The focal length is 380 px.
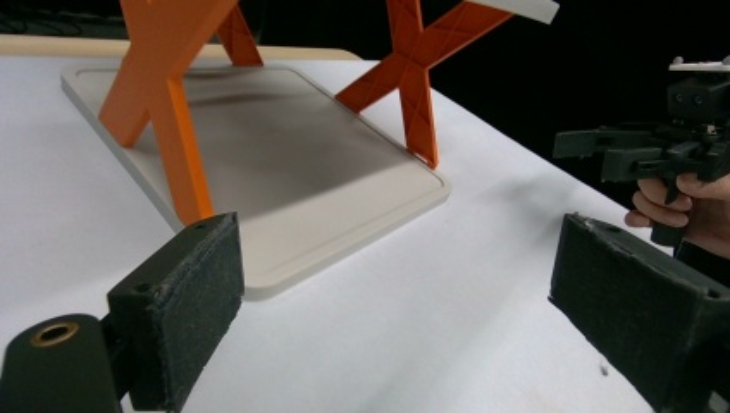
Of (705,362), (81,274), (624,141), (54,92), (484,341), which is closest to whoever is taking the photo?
(705,362)

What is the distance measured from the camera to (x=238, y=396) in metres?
0.163

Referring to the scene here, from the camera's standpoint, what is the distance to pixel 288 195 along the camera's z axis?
26.8 centimetres

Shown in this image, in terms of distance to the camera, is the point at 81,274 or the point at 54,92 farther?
the point at 54,92

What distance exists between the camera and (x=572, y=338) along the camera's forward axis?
10.58 inches

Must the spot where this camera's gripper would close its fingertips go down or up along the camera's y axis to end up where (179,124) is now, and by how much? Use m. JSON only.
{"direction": "up", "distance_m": 0.048}

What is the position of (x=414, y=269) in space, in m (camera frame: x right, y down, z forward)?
(0.035, 0.045, 0.267)

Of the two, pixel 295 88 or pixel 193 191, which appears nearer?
pixel 193 191

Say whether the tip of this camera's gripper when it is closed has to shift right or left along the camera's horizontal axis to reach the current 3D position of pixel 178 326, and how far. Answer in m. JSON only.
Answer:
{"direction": "left", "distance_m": 0.043}

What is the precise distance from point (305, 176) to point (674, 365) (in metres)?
0.254

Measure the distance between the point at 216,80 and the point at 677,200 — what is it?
45.0 cm

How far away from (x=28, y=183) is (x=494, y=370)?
11.42 inches

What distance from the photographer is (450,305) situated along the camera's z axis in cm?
25.2

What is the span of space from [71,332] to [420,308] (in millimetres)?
205

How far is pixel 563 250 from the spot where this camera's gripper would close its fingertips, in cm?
4.5

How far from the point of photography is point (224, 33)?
379 mm

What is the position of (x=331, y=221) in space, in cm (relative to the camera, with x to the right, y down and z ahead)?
(-2.4, 1.0, 26.4)

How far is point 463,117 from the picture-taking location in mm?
570

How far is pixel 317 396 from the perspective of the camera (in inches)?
6.91

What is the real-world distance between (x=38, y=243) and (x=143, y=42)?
0.369 feet

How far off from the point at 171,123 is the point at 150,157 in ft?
0.249

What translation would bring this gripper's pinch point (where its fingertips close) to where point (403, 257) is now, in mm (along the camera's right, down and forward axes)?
(19, 29, 160)

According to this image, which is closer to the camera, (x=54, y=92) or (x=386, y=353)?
(x=386, y=353)

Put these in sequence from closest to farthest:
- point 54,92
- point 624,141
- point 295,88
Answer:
point 54,92 < point 624,141 < point 295,88

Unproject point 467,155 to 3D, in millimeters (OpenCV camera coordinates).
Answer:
(126, -63, 462)

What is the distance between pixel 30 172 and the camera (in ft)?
0.705

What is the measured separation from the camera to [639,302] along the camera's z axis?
7.2cm
